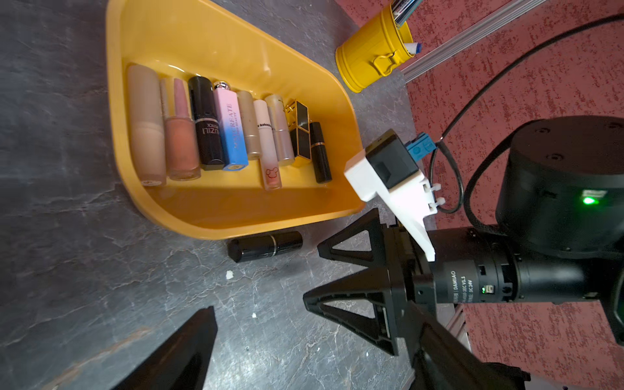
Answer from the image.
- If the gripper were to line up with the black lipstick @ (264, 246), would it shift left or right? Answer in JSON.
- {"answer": "left"}
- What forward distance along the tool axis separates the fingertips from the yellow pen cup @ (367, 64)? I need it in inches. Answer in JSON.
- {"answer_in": 15.3}
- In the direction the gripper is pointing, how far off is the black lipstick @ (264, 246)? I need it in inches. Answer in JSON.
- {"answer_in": 3.8}
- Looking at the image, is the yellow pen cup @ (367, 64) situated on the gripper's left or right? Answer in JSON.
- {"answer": "right"}
